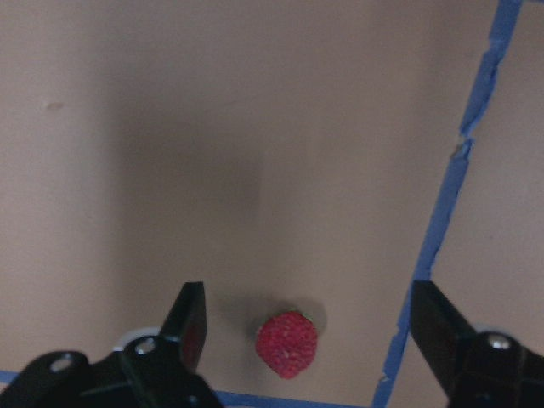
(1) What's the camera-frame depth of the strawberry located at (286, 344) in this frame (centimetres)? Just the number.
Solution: 20.2
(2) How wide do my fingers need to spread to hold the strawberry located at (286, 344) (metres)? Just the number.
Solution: 0.031
